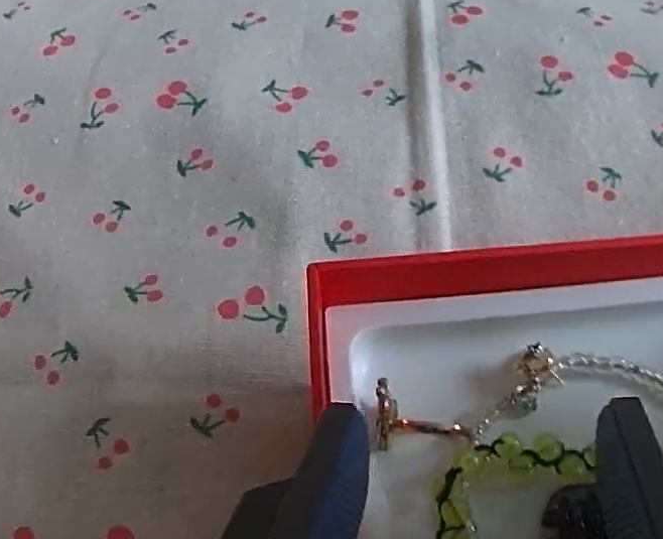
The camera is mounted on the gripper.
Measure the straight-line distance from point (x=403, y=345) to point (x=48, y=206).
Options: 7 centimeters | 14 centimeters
14 centimeters

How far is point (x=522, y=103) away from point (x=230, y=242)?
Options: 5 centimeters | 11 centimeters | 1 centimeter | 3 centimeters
11 centimeters

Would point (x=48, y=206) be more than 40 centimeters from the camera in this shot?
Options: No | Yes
No

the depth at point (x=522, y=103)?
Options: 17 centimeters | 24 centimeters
24 centimeters

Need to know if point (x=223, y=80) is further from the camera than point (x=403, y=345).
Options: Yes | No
Yes

